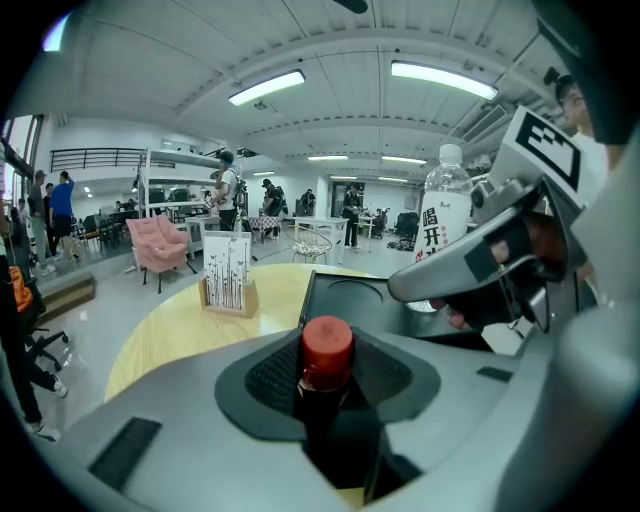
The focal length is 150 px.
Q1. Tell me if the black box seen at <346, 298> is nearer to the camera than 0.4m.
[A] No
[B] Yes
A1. B

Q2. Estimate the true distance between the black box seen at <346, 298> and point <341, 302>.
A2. 0.01m

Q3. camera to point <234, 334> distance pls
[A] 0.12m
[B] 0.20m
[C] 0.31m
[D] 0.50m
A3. B

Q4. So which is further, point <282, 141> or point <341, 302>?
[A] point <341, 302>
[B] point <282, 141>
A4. B

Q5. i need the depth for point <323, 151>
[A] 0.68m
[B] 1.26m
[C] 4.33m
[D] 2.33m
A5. C

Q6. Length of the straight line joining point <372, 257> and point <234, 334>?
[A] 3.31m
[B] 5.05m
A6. A

